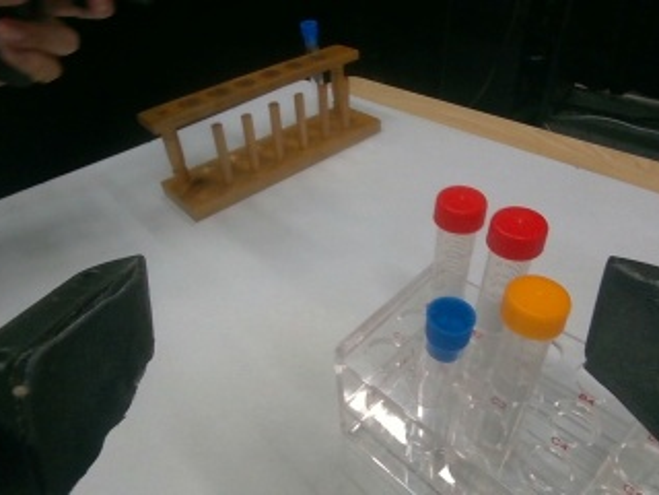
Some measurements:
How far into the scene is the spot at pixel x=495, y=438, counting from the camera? About 16.6 centimeters.
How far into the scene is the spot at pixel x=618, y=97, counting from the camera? About 194.0 centimeters.
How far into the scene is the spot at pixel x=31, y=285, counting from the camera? About 34.9 centimeters.
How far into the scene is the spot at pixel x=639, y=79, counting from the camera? About 186.0 centimeters.
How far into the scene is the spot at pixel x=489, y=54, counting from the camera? About 145.6 centimeters.
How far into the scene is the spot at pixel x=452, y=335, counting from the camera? About 14.7 centimeters.
